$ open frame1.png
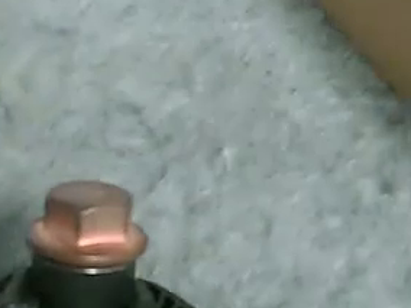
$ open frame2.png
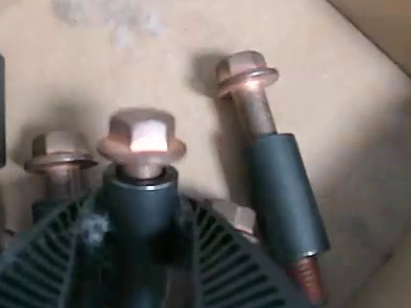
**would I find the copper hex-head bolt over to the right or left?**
Left

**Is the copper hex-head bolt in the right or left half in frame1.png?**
Left

